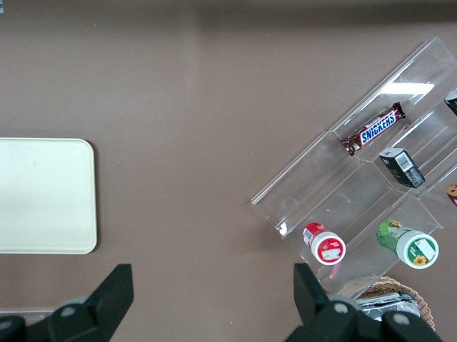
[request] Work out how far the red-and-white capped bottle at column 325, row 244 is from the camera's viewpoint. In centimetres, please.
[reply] 43.5cm.
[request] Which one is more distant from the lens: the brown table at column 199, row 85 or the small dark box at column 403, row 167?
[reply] The brown table.
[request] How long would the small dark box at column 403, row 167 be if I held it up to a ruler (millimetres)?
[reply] 78mm.
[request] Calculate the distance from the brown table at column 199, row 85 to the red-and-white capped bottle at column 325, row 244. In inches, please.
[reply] 15.6in.
